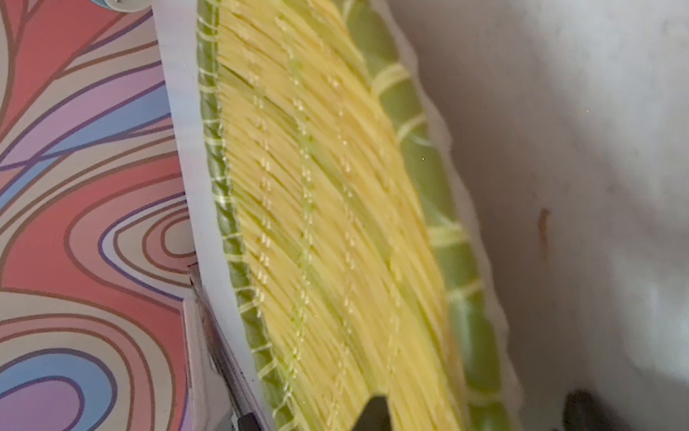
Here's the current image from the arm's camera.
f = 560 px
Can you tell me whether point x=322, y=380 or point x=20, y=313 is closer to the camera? Point x=322, y=380
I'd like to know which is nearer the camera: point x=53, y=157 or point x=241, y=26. Point x=241, y=26
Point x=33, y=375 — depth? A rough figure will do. ~60 cm
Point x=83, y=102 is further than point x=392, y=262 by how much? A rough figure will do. ~41 cm
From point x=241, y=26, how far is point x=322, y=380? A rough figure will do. ~11 cm
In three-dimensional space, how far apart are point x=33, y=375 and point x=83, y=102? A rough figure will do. ~23 cm
